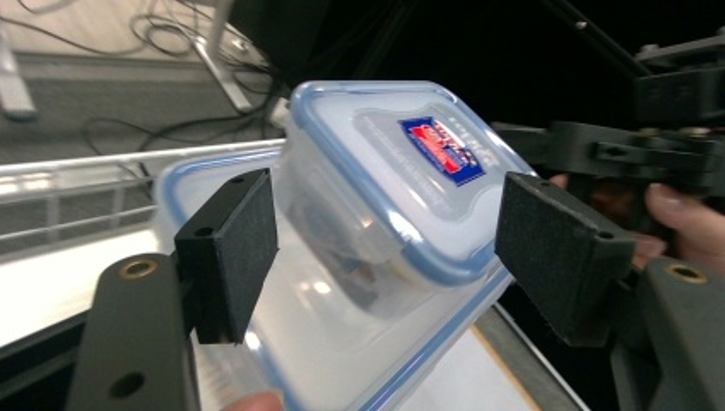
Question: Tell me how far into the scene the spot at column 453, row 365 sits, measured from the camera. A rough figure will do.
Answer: Approximately 51 cm.

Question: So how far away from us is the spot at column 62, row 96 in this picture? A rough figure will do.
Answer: Approximately 121 cm.

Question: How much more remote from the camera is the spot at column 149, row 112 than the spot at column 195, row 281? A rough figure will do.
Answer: Approximately 128 cm.

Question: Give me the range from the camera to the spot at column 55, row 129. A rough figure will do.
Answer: Approximately 113 cm.

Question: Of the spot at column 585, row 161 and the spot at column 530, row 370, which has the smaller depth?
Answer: The spot at column 585, row 161.

